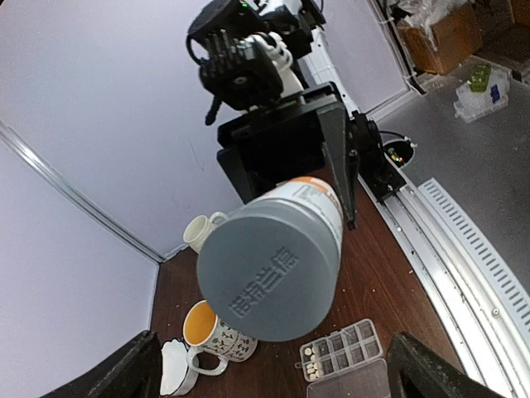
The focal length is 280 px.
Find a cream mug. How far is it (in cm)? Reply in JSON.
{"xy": [201, 227], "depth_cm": 75.7}
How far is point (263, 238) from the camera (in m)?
0.090
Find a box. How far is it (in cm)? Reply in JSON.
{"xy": [457, 33], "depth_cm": 55.1}
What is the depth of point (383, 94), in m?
0.698
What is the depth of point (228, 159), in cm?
20.2
